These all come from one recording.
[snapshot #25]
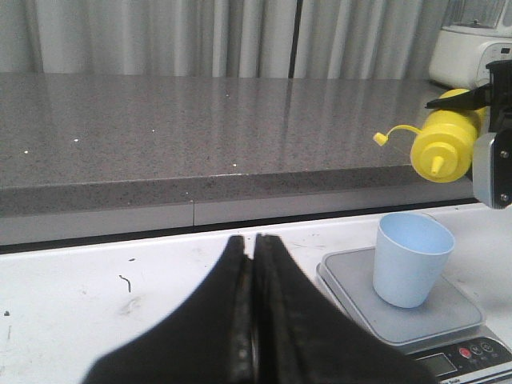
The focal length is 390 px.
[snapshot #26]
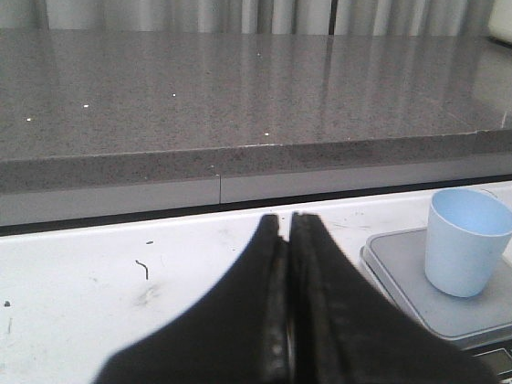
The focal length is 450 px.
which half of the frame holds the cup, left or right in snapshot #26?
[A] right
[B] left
A
